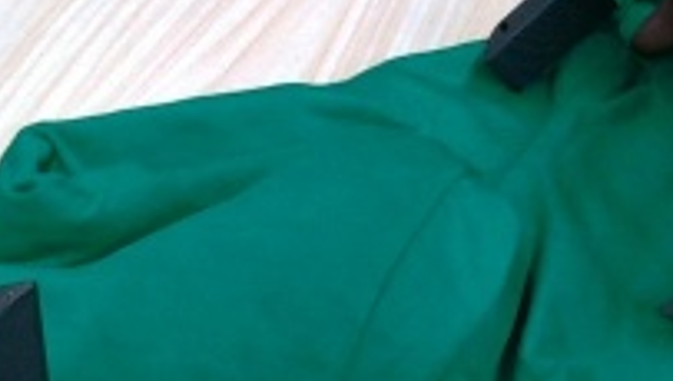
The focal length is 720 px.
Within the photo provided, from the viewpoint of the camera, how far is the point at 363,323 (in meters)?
0.169

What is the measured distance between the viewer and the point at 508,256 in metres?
0.185

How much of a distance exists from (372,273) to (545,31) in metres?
0.098

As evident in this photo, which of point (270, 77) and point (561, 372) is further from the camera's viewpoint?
point (270, 77)

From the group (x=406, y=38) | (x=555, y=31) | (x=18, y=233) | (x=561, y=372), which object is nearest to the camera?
(x=561, y=372)

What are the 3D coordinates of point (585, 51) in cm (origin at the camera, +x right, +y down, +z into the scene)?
(7.8, -4.3, 23.2)

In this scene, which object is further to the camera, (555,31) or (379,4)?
(379,4)

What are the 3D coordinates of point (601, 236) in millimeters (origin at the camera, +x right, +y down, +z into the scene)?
(72, 13, 194)

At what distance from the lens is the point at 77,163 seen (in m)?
0.203

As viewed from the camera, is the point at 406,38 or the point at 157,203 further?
the point at 406,38

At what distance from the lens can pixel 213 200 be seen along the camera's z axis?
19.9cm

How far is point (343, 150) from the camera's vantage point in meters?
0.209

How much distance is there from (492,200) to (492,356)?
0.154 ft

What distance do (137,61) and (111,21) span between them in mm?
24

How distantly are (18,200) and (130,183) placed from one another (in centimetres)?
2.9

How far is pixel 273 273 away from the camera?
0.179 metres

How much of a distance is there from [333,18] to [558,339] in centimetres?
14.4

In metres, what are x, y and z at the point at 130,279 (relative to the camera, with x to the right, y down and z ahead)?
(-0.052, 0.023, 0.179)

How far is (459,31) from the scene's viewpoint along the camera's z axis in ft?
0.858

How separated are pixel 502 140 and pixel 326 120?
0.053m

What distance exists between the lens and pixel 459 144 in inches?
8.49

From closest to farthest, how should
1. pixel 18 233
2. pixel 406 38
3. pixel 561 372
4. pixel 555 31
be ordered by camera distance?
pixel 561 372, pixel 18 233, pixel 555 31, pixel 406 38

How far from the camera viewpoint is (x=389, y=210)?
0.193 m
